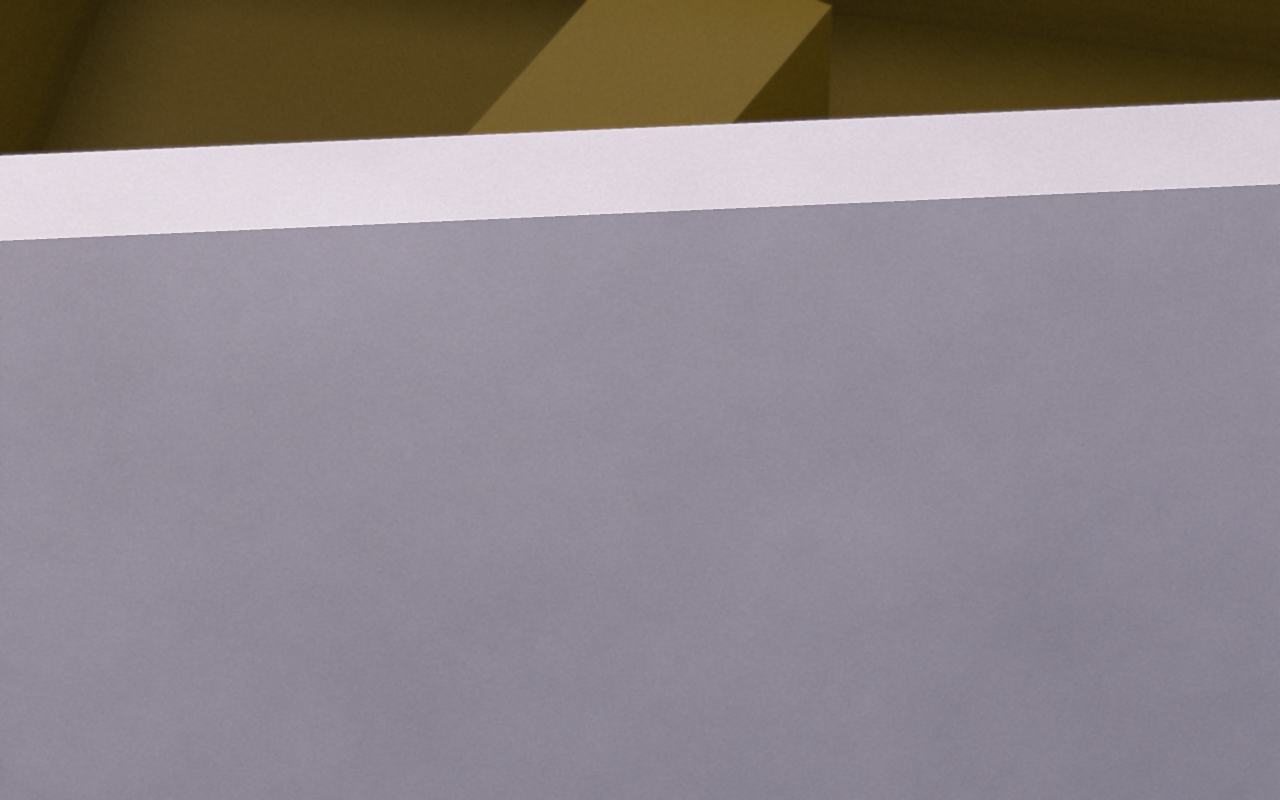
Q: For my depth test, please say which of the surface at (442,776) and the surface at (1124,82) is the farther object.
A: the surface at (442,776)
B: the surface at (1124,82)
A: B
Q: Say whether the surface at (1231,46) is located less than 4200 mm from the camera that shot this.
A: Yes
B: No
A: A
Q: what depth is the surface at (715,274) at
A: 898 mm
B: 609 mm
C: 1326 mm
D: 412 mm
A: A
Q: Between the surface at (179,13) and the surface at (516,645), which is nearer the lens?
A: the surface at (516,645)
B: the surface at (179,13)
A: A
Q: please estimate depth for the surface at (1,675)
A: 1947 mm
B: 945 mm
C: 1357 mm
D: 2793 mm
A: B
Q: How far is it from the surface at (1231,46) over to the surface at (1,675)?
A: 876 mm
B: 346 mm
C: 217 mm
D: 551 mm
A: A
